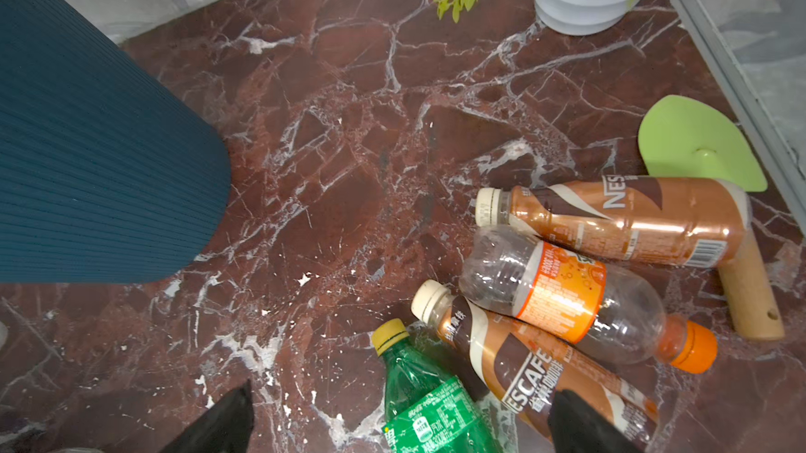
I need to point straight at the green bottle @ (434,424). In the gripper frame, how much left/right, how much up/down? right 0.025 meters, down 0.130 meters
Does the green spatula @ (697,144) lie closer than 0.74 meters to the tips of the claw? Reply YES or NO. YES
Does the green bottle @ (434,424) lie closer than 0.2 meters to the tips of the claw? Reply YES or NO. YES
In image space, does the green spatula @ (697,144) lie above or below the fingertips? above
